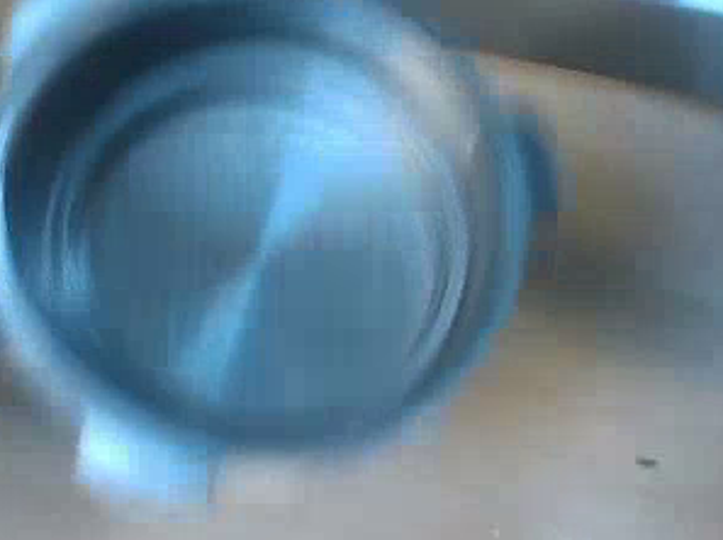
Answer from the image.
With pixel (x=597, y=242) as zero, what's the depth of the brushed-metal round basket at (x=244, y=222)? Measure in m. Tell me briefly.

-0.118 m.

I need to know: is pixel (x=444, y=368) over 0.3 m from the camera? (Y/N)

N

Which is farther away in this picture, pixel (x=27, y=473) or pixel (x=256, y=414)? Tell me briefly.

Pixel (x=27, y=473), by depth.

